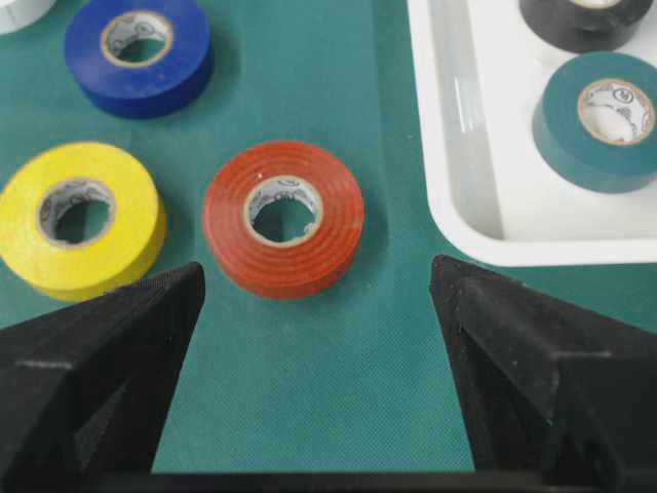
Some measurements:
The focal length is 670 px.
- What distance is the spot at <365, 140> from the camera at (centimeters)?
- 34.0 centimeters.
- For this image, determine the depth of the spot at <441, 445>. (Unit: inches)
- It's about 11.1 inches away.
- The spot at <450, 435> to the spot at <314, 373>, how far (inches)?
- 2.5 inches
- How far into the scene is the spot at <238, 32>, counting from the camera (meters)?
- 0.367 meters or so.
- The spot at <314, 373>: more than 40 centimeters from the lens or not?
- No
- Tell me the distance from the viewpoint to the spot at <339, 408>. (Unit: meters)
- Roughly 0.288 meters.
